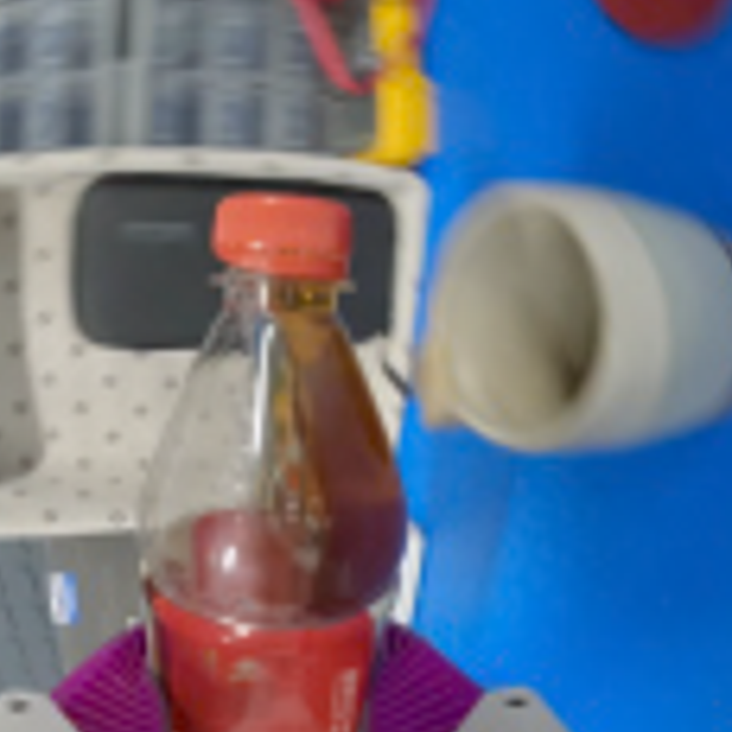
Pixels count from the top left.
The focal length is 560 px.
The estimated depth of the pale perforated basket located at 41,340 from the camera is 35.4 centimetres.
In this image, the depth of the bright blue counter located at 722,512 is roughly 18.4 centimetres.
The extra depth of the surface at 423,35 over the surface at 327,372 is 25.0 centimetres.
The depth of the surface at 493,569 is 32.4 centimetres.
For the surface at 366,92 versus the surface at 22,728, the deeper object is the surface at 366,92.
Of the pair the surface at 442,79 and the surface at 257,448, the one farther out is the surface at 442,79.
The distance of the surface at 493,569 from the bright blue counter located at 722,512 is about 16.9 centimetres.
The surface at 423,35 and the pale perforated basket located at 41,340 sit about 35.5 centimetres from each other.
